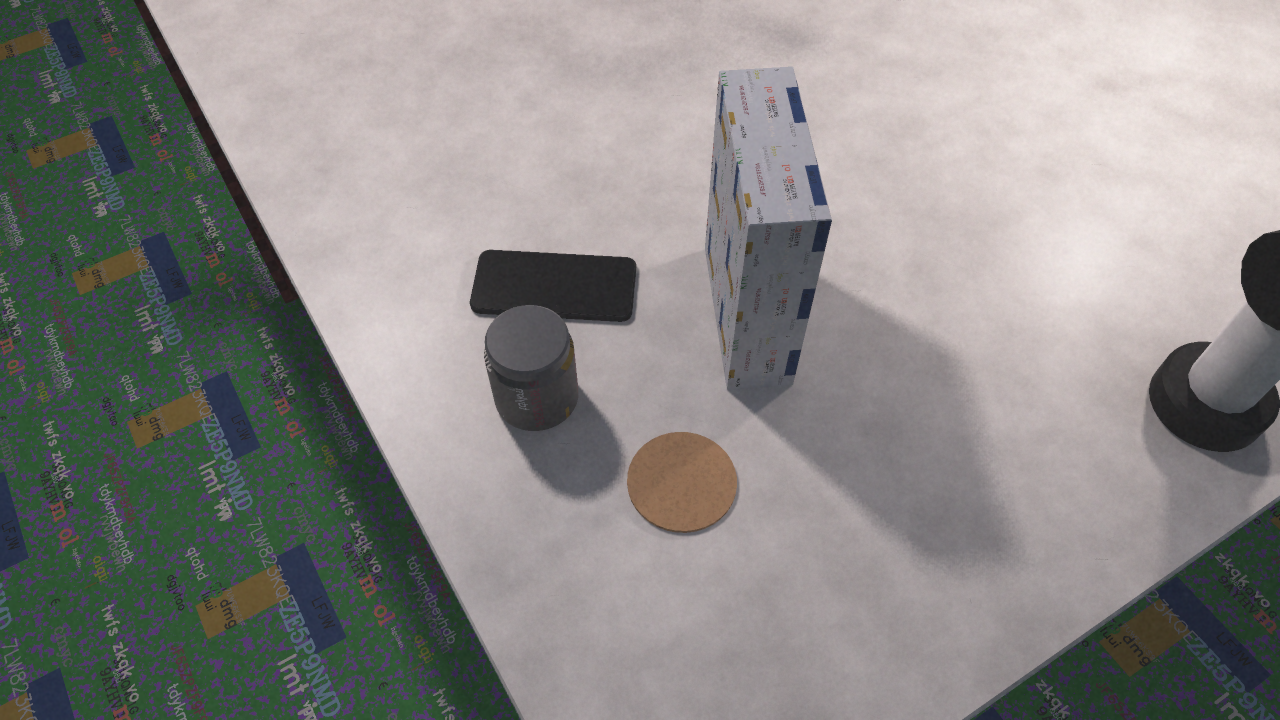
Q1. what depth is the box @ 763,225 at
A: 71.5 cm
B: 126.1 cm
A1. A

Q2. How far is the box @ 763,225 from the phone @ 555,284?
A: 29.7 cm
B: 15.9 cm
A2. A

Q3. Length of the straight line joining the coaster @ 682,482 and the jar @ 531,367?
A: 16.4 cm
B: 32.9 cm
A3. A

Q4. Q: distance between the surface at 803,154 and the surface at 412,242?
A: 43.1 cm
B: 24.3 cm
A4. A

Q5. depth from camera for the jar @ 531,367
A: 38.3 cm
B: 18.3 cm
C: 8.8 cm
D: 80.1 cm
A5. D

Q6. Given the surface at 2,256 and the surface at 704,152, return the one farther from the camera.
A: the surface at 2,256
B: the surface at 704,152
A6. A

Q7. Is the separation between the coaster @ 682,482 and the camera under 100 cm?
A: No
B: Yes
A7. B

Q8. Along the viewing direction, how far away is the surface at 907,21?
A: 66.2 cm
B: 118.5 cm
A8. B

